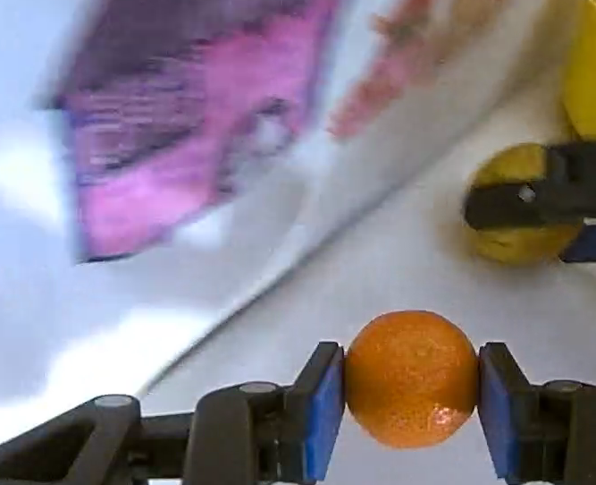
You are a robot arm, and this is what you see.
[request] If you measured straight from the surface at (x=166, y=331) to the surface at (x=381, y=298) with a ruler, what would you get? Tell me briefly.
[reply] Just about 4in.
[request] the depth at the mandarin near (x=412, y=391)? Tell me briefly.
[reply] It's 5in away.
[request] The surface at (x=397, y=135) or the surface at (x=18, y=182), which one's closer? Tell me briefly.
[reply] The nearer one is the surface at (x=18, y=182).
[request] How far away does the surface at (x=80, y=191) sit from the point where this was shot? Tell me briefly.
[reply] Looks like 4in.
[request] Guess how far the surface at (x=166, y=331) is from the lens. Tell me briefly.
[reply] Depth: 6in.
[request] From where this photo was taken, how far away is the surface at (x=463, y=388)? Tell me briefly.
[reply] Close to 5in.
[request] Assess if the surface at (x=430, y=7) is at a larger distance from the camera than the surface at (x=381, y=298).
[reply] No.
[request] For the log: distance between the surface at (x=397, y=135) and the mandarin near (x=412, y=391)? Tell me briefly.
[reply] ~5in
